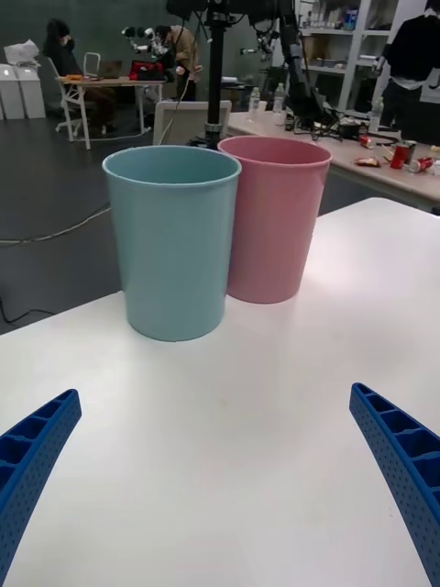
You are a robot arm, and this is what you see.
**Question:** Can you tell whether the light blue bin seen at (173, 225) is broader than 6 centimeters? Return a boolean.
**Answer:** True

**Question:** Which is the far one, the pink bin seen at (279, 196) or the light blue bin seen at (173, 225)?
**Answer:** pink bin

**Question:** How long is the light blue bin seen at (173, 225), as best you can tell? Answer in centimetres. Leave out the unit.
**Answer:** 26.7

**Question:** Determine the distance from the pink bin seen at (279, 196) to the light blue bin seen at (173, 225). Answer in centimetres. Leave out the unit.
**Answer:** 16.0

